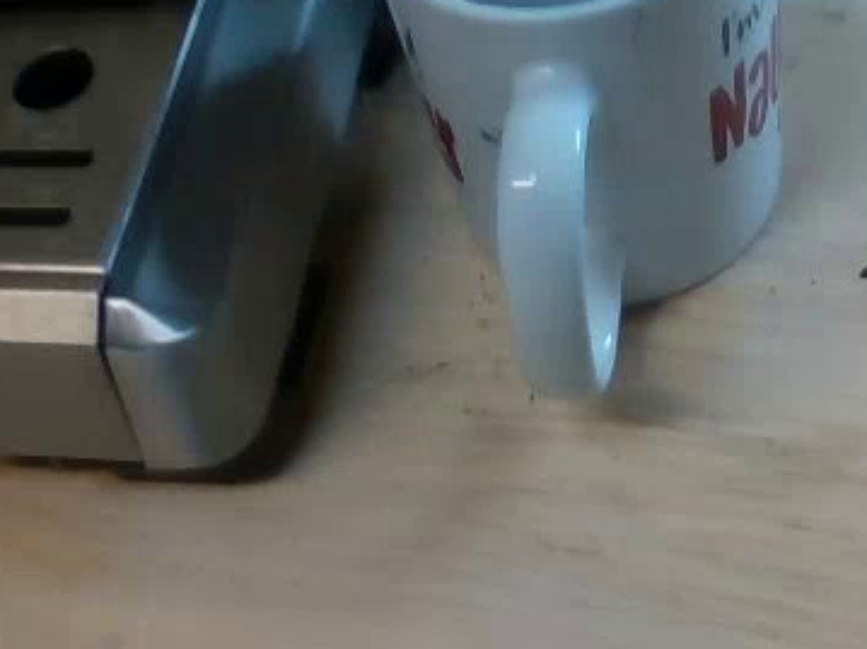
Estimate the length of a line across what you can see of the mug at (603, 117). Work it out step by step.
Real size ~ 7.8 cm
Opposite edges: (428, 120), (781, 115)
Apparent size = sqrt((781 - 428)**2 + (120 - 115)**2) = 353 px
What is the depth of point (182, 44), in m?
0.34
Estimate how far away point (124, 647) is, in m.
0.33
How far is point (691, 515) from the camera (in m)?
0.32
